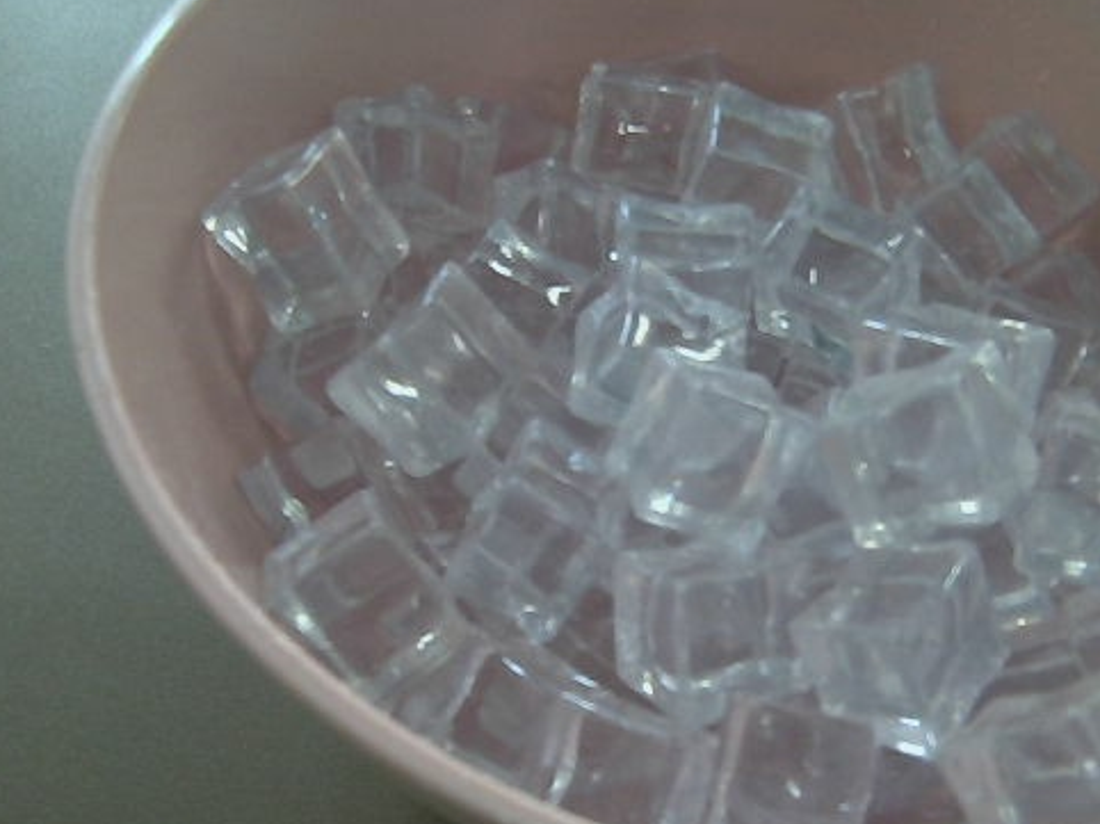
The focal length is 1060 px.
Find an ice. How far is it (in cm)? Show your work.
Pixel: (306, 224)
Edge pixels: (260, 160), (361, 312)
Apparent size = √((361 - 260)² + (312 - 160)²) = 182 px
Real size ≈ 3.0 cm
Distance = focal length × real size / apparent size = 1060 × 3.0 / 182 = 17.5 cm
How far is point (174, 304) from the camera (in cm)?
16.0
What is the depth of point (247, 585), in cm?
15.0
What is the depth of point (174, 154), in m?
0.160
